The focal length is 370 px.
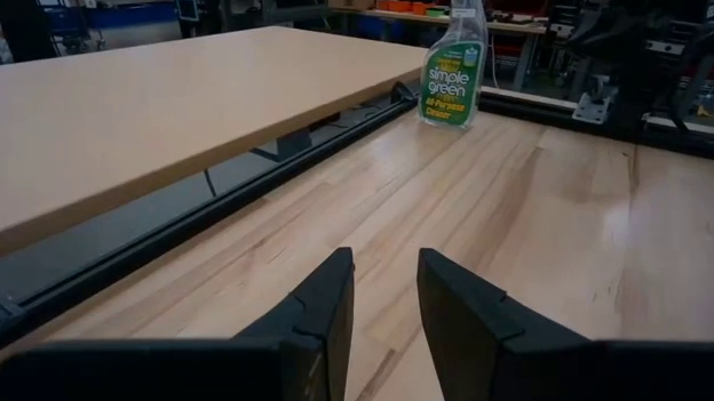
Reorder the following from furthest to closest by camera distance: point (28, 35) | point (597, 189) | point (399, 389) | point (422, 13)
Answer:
point (422, 13)
point (28, 35)
point (597, 189)
point (399, 389)

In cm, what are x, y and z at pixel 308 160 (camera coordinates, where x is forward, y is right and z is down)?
(53.9, -7.0, -5.8)

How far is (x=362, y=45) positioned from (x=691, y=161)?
854 mm

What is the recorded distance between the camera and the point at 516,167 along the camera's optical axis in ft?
1.811

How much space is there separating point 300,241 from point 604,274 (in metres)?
0.309

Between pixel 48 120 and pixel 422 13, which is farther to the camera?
pixel 422 13

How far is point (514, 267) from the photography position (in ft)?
1.207

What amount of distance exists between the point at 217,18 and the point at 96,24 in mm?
989

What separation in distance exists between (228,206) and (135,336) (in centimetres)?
17.5

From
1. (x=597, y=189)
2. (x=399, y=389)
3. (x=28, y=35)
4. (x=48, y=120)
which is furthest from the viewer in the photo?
(x=28, y=35)

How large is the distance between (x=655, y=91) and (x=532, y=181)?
11.43 inches

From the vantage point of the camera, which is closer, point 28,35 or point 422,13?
point 28,35

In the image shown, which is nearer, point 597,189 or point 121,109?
point 597,189

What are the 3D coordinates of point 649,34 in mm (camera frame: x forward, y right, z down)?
(462, 370, -210)

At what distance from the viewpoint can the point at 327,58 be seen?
0.966 metres

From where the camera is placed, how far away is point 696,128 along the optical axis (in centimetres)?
64.7

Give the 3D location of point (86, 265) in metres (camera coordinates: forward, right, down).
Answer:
(0.339, -0.249, 0.060)

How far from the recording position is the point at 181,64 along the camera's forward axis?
2.937ft

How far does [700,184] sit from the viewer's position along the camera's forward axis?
515 millimetres

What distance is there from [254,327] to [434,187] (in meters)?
0.452

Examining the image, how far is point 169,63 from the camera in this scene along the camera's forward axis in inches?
35.57

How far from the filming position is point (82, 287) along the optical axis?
0.326m

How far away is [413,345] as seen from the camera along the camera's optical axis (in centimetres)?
29.2
